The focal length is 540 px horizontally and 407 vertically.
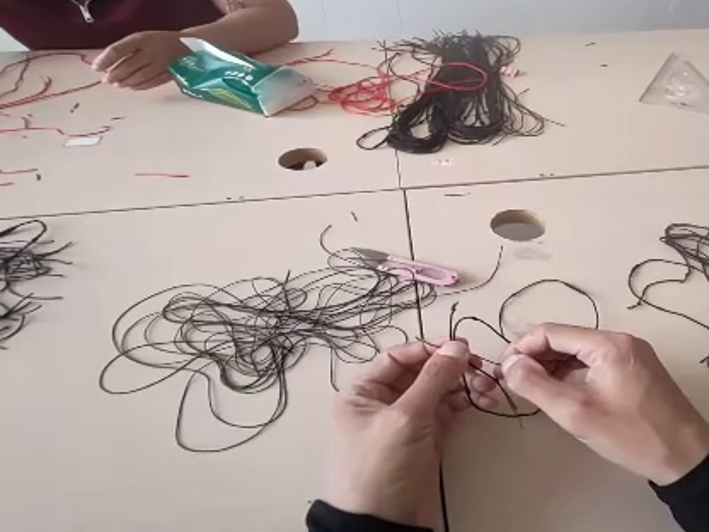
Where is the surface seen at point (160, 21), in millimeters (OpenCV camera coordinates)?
(-288, -501, 868)

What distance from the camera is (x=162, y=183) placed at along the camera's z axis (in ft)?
2.04

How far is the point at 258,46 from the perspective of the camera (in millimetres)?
819

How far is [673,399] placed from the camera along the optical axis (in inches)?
10.16

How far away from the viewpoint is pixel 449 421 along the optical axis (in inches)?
13.72

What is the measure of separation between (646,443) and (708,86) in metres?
0.68

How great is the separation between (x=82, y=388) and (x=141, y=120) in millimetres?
456

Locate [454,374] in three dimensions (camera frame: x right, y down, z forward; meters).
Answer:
(0.057, 0.078, 0.305)

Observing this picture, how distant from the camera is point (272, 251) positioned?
50.7 cm

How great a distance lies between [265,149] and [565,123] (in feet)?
1.17

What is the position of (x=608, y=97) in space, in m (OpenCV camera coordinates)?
(0.334, -0.297, 0.629)

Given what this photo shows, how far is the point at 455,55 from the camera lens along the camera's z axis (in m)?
0.77

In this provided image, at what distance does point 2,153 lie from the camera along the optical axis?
2.304 ft

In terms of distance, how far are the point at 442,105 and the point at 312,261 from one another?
34.1cm

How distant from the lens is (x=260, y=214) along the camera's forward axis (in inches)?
21.85

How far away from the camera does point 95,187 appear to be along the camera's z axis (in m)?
0.63
